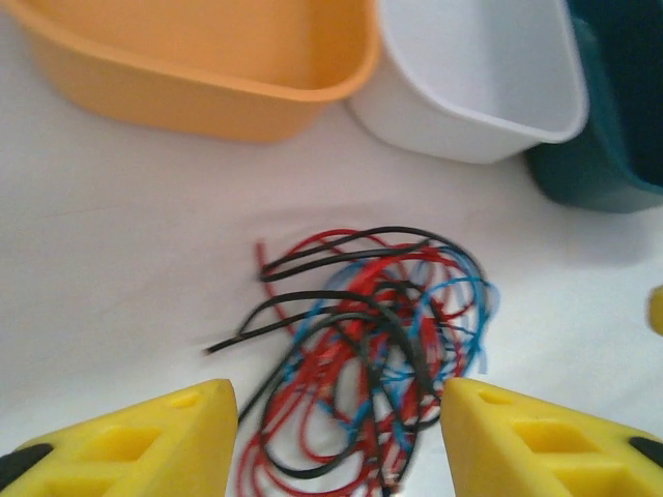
the orange bin seen at (240, 69) approach depth from the jaw tips ... 186mm
the white bin seen at (478, 82) left-right offset from the fingertips ... 114mm right
left-right and up-down from the gripper's centerline to the orange bin seen at (240, 69) ... 56mm left, 63mm up
vertical aim offset for the white bin seen at (478, 82), gripper frame ... 51mm up
